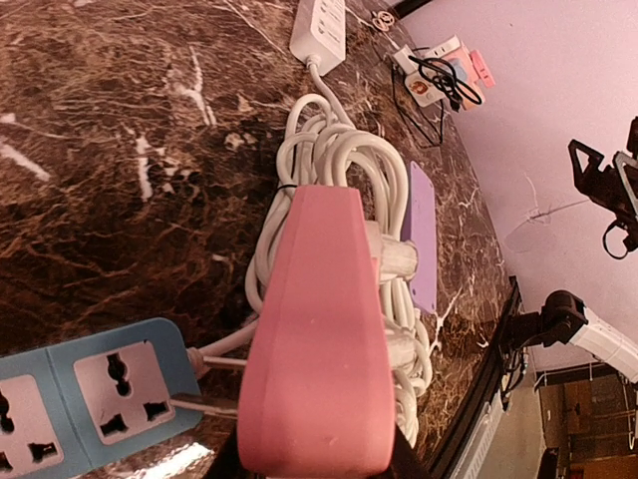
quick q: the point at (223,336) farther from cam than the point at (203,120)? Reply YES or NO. NO
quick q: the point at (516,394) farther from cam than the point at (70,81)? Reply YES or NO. YES
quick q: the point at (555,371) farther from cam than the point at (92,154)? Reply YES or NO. YES
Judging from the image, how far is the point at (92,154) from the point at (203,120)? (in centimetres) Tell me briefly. Looks like 8.0 cm.
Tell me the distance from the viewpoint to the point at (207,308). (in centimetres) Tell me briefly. About 17.6 cm.
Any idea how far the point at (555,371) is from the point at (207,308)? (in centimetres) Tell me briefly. ~89.9 cm
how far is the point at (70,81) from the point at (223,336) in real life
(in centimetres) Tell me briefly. About 16.9 cm, straight-line.
